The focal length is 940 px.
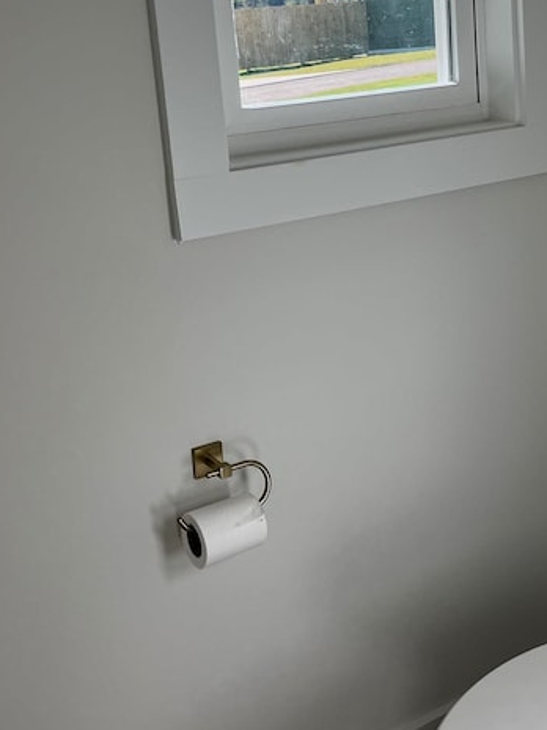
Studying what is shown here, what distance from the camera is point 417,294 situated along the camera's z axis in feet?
5.34

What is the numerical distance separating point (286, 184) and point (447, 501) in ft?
2.26

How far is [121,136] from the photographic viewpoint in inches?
51.1

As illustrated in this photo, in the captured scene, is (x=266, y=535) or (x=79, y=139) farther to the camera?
(x=266, y=535)

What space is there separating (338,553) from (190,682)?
1.03ft

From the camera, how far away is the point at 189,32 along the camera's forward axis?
128cm

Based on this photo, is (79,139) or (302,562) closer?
(79,139)

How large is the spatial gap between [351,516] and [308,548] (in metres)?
0.09

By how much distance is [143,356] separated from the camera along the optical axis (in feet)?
4.60

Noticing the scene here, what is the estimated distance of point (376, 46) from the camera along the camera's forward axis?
1.58m

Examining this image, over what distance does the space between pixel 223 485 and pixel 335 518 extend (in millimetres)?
230

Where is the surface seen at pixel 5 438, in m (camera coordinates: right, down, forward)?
(-0.37, 0.10, 1.33)

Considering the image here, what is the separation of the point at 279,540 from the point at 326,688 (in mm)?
304

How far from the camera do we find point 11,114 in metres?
1.22

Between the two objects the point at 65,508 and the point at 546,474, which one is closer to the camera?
the point at 65,508

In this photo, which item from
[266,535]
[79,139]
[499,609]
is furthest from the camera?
[499,609]

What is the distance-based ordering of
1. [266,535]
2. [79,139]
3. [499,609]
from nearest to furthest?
1. [79,139]
2. [266,535]
3. [499,609]

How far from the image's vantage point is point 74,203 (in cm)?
129

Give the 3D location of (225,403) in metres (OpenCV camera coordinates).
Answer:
(-0.07, 0.06, 1.49)

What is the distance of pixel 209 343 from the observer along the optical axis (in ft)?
4.76

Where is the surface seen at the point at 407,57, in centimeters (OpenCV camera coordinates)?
(24, -55, 162)

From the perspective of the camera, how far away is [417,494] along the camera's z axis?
5.64 ft

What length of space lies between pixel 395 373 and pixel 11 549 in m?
0.68
